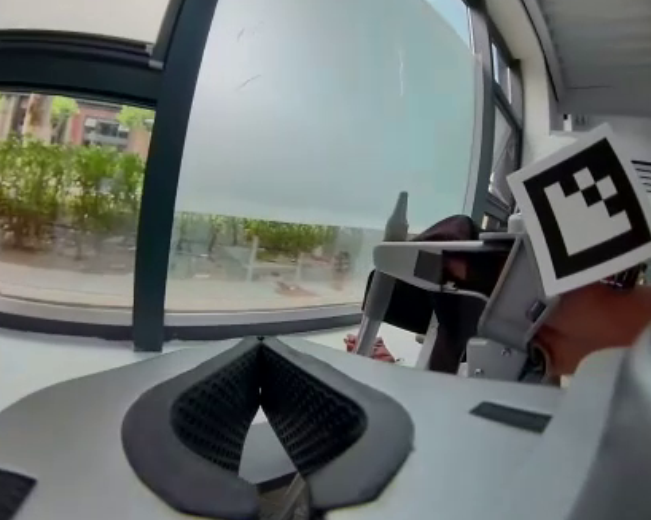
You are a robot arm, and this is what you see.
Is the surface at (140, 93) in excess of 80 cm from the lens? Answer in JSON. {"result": false}
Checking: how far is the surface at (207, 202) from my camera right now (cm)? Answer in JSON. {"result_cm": 57.4}
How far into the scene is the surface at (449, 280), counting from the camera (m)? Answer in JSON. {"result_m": 0.165}
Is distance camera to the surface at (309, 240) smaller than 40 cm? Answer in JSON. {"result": false}
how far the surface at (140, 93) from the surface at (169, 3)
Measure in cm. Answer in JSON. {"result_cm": 24.0}
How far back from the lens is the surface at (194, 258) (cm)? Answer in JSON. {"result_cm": 60.9}
